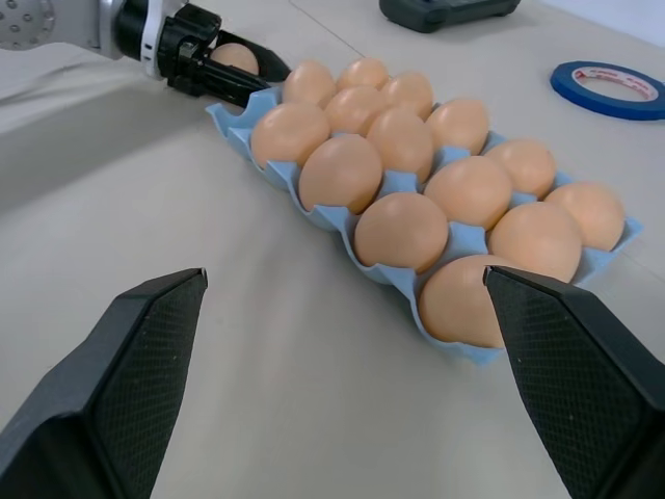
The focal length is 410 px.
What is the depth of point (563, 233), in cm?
19.2
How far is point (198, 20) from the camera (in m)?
0.312
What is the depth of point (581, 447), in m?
0.067
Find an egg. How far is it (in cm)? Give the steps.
Position in the image: (402, 229)
Edges: (356, 224), (447, 237)
Apparent size = √((447 − 356)² + (237 − 224)²) = 92 px
Actual size ≈ 4.3 cm
Depth = focal length × actual size ÷ apparent size = 410 × 4.3 ÷ 92 = 19.2 cm
